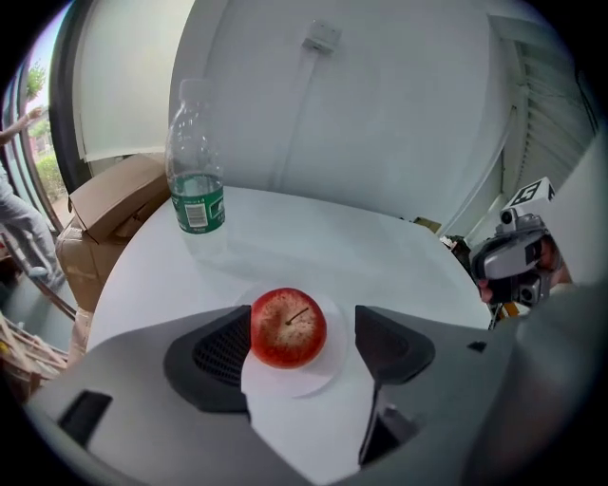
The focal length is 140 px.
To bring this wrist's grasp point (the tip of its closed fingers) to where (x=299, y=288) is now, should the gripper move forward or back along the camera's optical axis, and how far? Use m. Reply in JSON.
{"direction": "forward", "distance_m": 0.107}

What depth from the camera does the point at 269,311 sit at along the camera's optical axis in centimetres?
11.9

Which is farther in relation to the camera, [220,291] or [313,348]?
[220,291]

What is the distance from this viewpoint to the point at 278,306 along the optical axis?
124mm

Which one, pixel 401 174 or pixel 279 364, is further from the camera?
pixel 401 174

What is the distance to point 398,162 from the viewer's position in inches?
20.41

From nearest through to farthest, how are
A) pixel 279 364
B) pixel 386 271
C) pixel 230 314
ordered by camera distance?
1. pixel 230 314
2. pixel 279 364
3. pixel 386 271

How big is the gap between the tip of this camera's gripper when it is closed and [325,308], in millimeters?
106

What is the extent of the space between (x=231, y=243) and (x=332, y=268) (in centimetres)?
19.2

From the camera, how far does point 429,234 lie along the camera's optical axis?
576 millimetres

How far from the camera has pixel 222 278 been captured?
191 millimetres

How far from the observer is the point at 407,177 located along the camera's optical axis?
22.78 inches

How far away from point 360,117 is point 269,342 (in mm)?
604

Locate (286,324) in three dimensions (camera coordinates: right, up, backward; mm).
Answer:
(-16, -73, -115)

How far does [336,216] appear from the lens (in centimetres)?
40.9

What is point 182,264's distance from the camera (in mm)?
184

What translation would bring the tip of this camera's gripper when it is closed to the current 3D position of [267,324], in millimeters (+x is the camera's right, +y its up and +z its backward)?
(-40, -18, -1)

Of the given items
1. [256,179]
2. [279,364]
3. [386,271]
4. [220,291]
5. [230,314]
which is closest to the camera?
[230,314]

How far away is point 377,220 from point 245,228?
0.429 metres

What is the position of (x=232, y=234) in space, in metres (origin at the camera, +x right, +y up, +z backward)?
(-0.137, 0.012, -0.256)

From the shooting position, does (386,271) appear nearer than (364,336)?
No

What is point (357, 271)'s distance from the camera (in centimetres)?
27.6

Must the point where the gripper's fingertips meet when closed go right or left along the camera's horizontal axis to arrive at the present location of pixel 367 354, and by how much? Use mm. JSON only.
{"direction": "right", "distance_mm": 28}

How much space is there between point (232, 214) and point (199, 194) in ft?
0.560

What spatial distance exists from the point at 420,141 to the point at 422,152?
0.059m

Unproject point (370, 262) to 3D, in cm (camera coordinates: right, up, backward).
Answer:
(14.8, -4.8, -30.5)

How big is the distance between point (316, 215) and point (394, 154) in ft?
1.525
